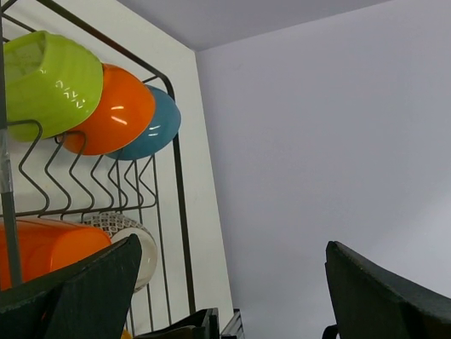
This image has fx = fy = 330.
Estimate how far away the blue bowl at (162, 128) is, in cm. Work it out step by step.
Actual size ≈ 9.5 cm
Edge pixels: (132, 159), (170, 96)
Size in pixels = √((170 - 132)² + (159 - 96)²) = 74 px
Distance = focal length · actual size / size in pixels = 330 · 9.5 / 74 = 42.4 cm
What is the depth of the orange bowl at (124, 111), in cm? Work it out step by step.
Actual size ≈ 9.7 cm
Edge pixels: (93, 154), (135, 77)
Size in pixels = √((135 - 93)² + (154 - 77)²) = 88 px
Distance = focal length · actual size / size in pixels = 330 · 9.7 / 88 = 36.4 cm
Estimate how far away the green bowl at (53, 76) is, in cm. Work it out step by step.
Actual size ≈ 8.9 cm
Edge pixels: (53, 34), (53, 135)
Size in pixels = 135 - 34 = 101 px
Distance = focal length · actual size / size in pixels = 330 · 8.9 / 101 = 29.1 cm
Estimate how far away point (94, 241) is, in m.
0.320
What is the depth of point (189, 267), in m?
0.474
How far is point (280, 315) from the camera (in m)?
0.913
